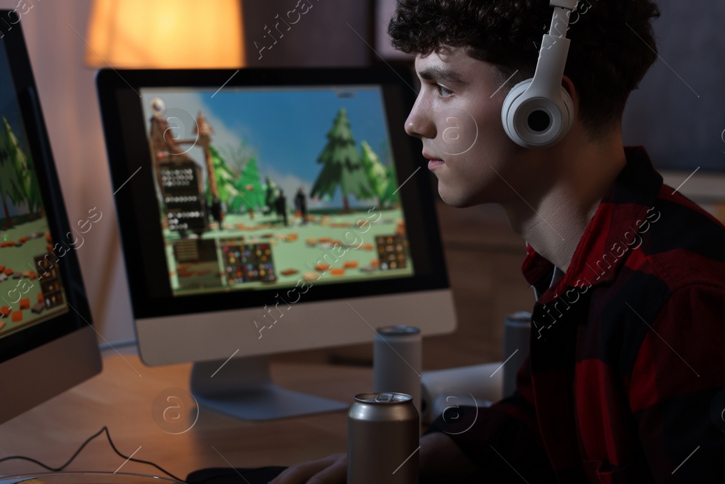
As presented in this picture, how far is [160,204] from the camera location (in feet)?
4.91

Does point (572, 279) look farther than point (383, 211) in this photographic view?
No

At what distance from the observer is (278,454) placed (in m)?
1.32

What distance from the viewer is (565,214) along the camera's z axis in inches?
44.4

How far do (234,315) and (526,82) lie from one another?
65cm

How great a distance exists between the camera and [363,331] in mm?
1622

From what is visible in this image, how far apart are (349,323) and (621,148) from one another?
23.7 inches

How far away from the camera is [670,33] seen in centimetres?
298

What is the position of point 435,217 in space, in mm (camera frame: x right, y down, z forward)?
(125, -41, 1707)

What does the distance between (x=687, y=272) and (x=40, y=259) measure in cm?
80

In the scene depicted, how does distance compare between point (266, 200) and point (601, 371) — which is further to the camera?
point (266, 200)

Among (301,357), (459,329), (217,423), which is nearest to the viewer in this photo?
(217,423)

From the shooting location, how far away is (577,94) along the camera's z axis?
3.68 feet

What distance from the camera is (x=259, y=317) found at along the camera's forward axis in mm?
1540

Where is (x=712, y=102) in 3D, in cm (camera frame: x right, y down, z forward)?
(101, -40, 293)

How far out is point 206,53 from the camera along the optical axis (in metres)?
2.91

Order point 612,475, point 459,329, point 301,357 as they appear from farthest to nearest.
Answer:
1. point 459,329
2. point 301,357
3. point 612,475

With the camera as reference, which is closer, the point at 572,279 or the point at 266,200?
the point at 572,279

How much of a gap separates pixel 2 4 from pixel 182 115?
145 centimetres

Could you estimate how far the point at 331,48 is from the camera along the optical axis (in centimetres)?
368

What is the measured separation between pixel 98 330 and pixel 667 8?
195cm

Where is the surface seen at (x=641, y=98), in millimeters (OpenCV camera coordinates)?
(842, -433, 3062)

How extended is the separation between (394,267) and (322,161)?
0.21m
